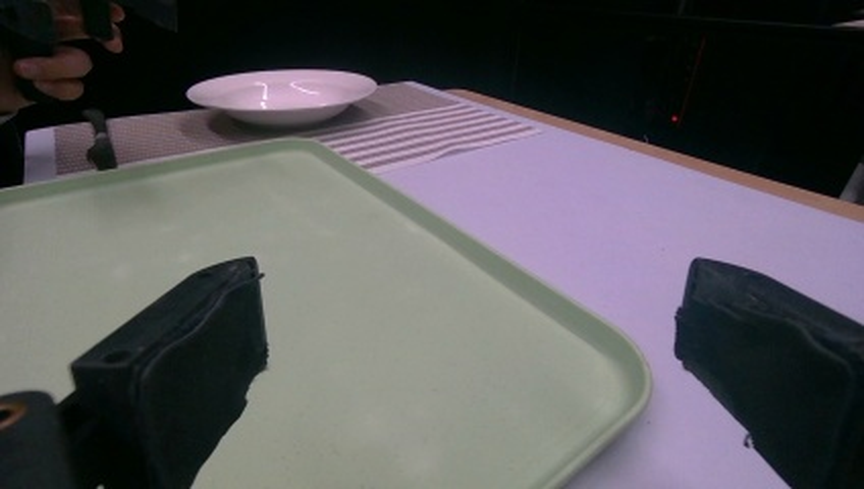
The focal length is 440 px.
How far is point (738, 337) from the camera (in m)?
0.077
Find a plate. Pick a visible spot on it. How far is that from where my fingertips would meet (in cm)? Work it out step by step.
Where the fingertips would meet: pixel (466, 270), depth ≈ 11.2 cm
Plate: pixel (282, 94), depth ≈ 57.3 cm
Forward = object depth - fingertip depth = 57.3 - 11.2 = 46.1 cm
Right of the fingertips ≈ -20.2 cm
Down from the fingertips ≈ -20.0 cm
Straight-line distance = sqrt(forward^2 + right^2 + down^2) = sqrt(46.1^2 + (-20.2)^2 + (-20.0)^2) = 54.2 cm
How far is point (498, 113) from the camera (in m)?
0.573
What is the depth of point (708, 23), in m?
1.303
